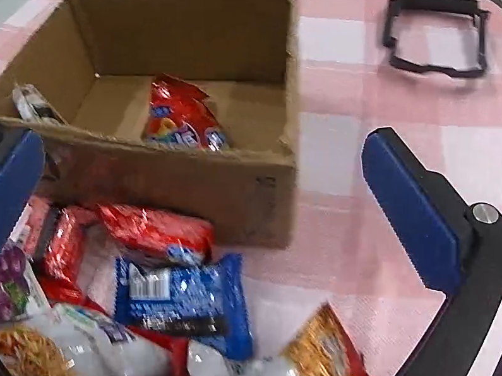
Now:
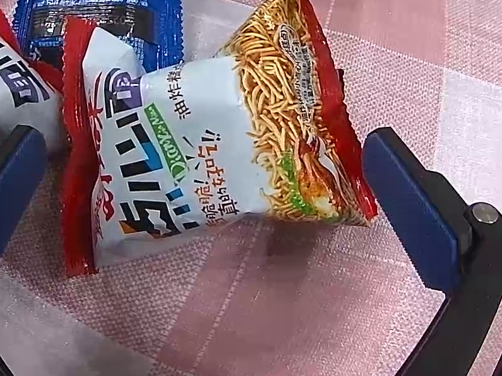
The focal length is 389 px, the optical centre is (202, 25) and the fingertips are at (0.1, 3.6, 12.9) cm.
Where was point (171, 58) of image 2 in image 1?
[243, 341]
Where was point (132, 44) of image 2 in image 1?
[219, 347]
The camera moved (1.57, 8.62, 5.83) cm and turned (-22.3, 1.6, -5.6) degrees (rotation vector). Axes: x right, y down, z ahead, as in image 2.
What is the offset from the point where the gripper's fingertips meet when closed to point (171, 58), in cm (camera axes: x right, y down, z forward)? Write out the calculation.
Match in image 1: (243, 341)
Lens distortion: too large to triangulate
Depth by eye ~ 15.0 cm
Right of the camera = (x - centre x) * depth / focal length = (171 - 202) * 15.0 / 389 = -1.2 cm
Down from the camera = (y - centre y) * depth / focal length = (58 - 25) * 15.0 / 389 = 1.3 cm
From the fingertips = (right, down, depth) - fingertips = (-1.2, 1.3, 15.0) - (0.1, 3.6, 12.9) = (-1.3, -2.3, 2.1) cm
Between the fingers? no
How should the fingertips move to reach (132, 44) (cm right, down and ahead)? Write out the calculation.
Match in image 1: (219, 347)
Lens distortion: too large to triangulate
Depth by eye ~ 14.2 cm
Right of the camera = (x - centre x) * depth / focal length = (132 - 202) * 14.2 / 389 = -2.6 cm
Down from the camera = (y - centre y) * depth / focal length = (44 - 25) * 14.2 / 389 = 0.7 cm
From the fingertips = (right, down, depth) - fingertips = (-2.6, 0.7, 14.2) - (0.1, 3.6, 12.9) = (-2.7, -2.9, 1.3) cm
Between the fingers? no
